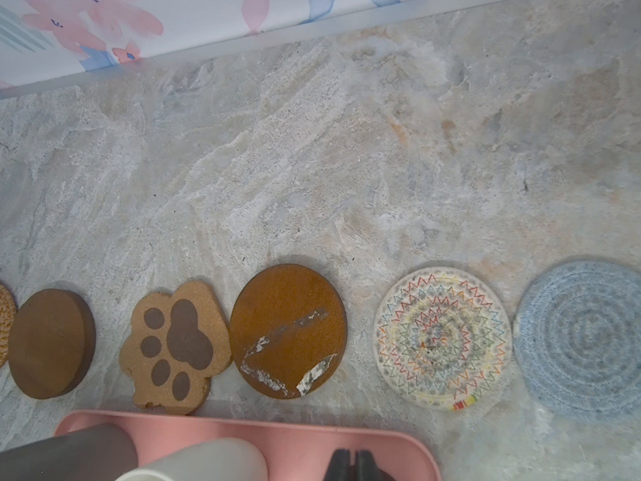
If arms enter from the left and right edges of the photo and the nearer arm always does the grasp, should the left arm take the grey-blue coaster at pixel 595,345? no
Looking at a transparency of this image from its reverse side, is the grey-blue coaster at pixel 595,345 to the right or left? left
